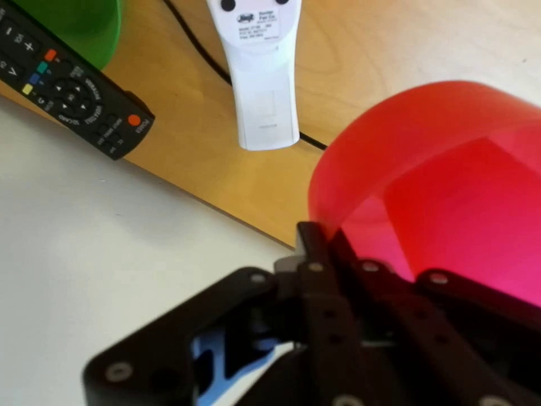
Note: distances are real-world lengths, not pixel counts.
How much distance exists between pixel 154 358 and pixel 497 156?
16.8 centimetres

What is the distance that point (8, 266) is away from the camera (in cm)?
44.7

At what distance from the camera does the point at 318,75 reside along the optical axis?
0.325 meters

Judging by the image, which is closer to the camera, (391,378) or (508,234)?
(391,378)

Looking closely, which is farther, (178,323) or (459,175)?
(459,175)

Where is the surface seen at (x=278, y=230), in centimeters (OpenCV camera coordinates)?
(0.8, 3.0, 44.4)

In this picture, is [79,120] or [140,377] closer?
[140,377]

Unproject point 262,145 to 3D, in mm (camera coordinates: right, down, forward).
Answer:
(-7, -45, 321)

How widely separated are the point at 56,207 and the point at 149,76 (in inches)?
7.43

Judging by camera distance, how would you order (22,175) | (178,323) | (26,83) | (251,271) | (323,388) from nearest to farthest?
1. (323,388)
2. (178,323)
3. (251,271)
4. (26,83)
5. (22,175)

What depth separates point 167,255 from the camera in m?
0.476

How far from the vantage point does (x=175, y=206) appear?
43.0 cm

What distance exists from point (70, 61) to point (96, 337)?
0.380 metres

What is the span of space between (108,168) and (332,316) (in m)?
0.353

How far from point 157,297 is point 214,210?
0.488 ft

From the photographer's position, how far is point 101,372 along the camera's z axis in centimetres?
8.1

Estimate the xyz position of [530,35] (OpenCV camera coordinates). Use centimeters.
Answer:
(17.8, -11.5, 29.9)

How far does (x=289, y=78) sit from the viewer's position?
282mm

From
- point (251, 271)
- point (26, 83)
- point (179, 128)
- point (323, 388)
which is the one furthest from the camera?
point (179, 128)

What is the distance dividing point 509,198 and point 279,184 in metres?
0.237

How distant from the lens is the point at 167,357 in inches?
3.43

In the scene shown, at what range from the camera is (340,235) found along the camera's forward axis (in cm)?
15.2

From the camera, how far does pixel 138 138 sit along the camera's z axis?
28.7cm
